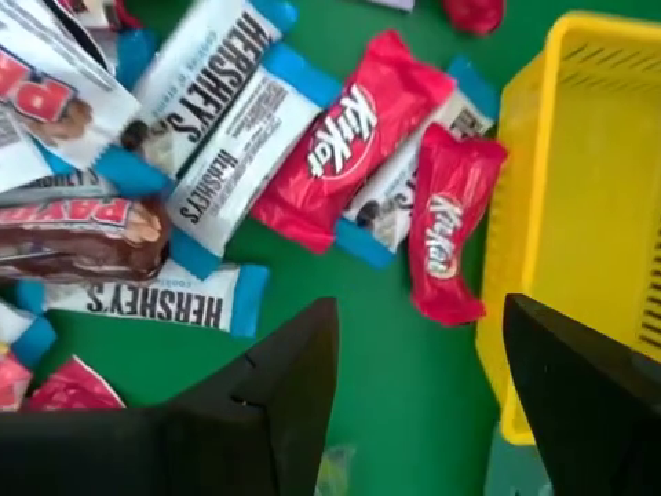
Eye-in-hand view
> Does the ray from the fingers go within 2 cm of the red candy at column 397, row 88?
no
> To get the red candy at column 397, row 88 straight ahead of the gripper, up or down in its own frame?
up
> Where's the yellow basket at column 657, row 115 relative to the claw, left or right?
right
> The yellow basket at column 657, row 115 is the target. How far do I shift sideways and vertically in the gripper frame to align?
right 12.5 cm, up 4.0 cm
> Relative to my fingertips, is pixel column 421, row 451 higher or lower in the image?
lower
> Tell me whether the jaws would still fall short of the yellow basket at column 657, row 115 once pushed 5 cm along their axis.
yes
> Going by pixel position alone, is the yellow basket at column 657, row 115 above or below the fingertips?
above
